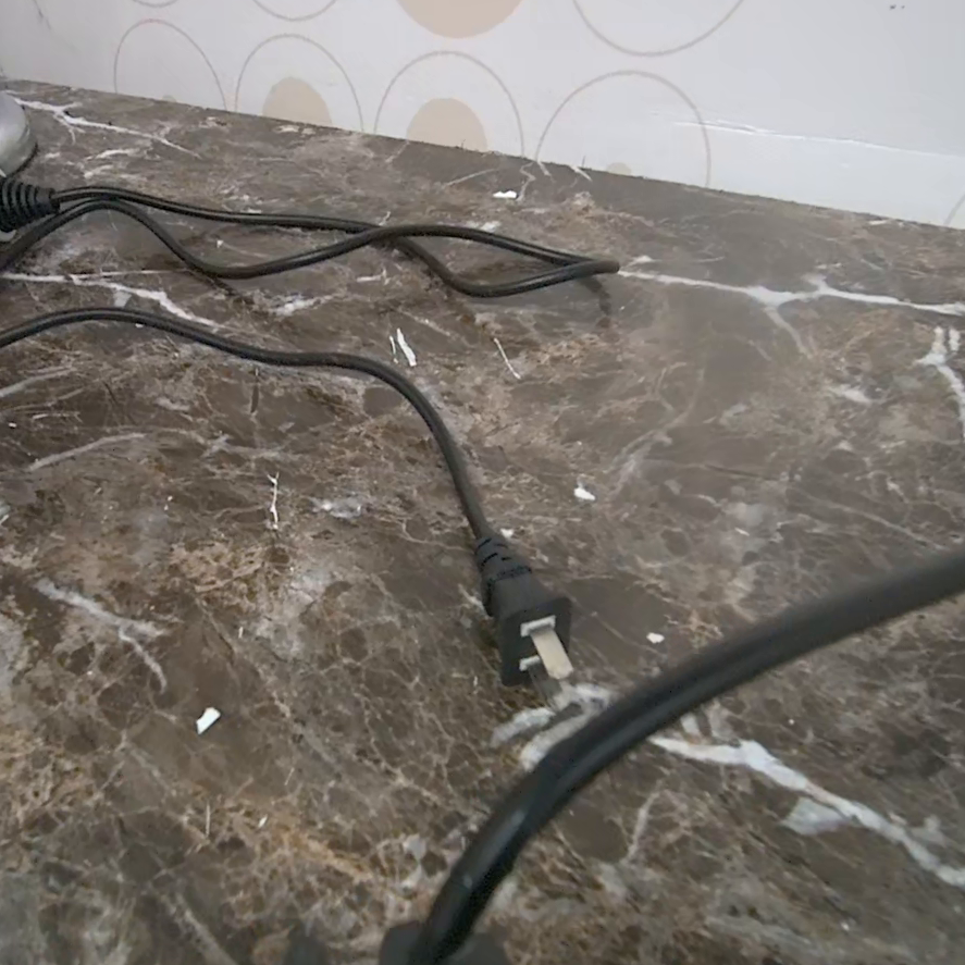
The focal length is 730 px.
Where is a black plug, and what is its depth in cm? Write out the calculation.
Position in the image: (532, 614)
Edges: (492, 621), (570, 602)
Span in the image = √((570 - 492)² + (621 - 602)²) = 80 px
Real span ≈ 2.0 cm
Distance from the camera = focal length × real span / span in the image = 730 × 2.0 / 80 = 18.2 cm
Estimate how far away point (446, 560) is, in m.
0.23
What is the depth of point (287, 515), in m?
0.24
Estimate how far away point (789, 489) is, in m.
0.24
